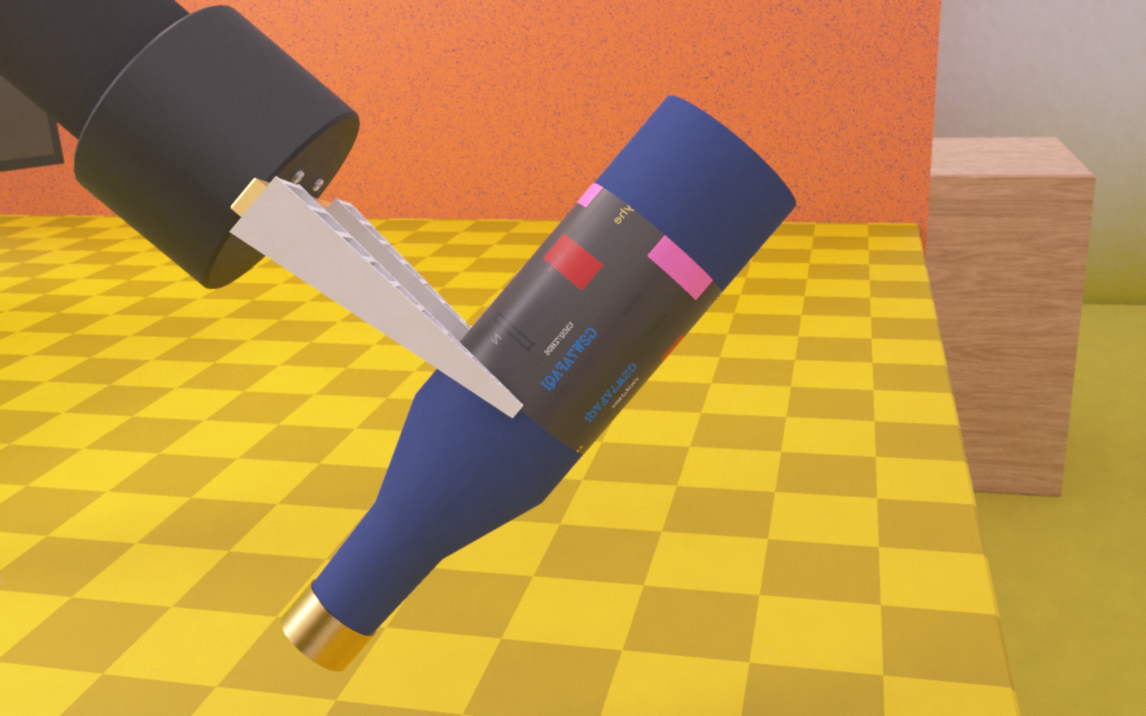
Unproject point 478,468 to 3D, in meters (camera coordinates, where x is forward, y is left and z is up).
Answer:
(0.383, 0.032, -0.037)

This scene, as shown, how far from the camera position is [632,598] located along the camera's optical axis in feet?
1.757

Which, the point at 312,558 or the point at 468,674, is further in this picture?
the point at 312,558

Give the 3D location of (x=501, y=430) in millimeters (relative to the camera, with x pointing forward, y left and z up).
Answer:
(382, 24, -24)

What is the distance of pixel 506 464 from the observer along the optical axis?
15.11 inches

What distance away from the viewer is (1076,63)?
310.8 cm

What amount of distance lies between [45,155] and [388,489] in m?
1.066

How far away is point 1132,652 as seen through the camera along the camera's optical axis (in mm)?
1709

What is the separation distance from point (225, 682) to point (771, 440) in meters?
0.353

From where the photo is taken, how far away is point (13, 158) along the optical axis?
1.268 m

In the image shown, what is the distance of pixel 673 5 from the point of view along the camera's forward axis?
119.8cm

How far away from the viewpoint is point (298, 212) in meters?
0.342

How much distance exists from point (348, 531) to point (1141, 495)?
1985 mm

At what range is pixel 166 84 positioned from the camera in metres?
0.361

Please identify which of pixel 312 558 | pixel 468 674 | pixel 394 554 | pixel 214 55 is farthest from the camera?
pixel 312 558

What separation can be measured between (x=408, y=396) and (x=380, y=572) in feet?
1.325

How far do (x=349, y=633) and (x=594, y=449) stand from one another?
12.28 inches

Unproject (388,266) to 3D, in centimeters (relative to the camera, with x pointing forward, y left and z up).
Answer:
(43.8, 7.1, 3.5)

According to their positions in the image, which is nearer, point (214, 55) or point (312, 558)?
point (214, 55)

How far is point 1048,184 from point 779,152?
3.262 feet

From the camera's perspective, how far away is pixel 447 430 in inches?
15.13

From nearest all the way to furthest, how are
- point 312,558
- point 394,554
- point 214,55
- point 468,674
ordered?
point 214,55, point 394,554, point 468,674, point 312,558
